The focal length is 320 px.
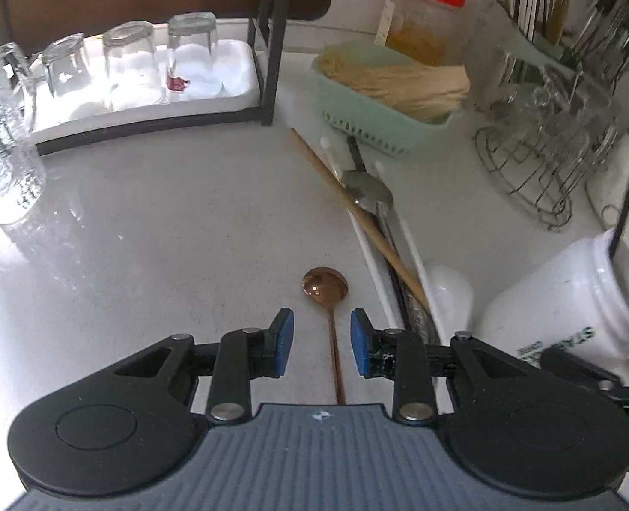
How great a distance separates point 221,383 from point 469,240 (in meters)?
0.26

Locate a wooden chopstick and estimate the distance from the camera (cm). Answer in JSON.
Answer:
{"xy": [353, 208], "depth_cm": 23.1}

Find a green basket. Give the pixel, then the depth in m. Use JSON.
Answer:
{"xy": [388, 114], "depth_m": 0.241}

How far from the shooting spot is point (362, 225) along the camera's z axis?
0.751 feet

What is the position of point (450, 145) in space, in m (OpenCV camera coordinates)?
(0.157, -0.126, 0.334)

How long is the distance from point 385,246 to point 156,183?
185 millimetres

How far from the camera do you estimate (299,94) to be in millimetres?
326

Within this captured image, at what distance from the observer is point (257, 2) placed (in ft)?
0.79

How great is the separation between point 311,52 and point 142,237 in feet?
1.14

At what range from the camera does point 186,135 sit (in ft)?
0.87

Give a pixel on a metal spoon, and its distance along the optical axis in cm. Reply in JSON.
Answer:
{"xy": [368, 191], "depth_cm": 25.6}

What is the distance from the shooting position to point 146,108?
24.5 centimetres

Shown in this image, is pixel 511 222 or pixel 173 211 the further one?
pixel 511 222

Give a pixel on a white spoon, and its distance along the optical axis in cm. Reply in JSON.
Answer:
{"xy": [448, 294], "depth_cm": 21.6}

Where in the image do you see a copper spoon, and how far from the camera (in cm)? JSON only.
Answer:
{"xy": [326, 283], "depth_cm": 21.8}

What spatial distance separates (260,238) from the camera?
0.750 feet

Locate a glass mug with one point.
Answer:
(7, 144)

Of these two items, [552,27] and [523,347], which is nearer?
[523,347]

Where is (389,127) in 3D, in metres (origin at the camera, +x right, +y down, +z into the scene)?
(0.064, -0.109, 0.256)

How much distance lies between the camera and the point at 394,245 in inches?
9.29

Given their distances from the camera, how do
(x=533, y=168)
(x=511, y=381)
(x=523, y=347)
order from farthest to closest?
(x=533, y=168) > (x=523, y=347) > (x=511, y=381)

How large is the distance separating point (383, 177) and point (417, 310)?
128 mm

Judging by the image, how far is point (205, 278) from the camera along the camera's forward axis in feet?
0.68
